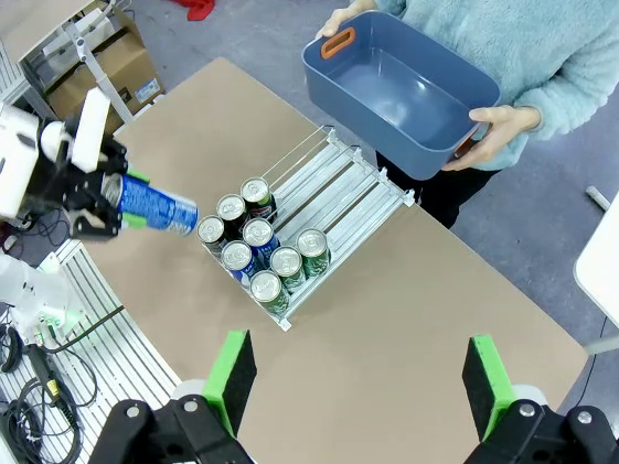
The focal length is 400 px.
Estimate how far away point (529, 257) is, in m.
1.768
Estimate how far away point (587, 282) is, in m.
0.786
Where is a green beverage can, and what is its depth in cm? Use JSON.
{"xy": [312, 245], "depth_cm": 64.4}
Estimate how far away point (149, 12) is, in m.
2.357
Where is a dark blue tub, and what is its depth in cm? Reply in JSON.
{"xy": [383, 78], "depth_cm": 69.5}
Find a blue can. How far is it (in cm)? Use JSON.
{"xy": [162, 211], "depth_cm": 46.5}
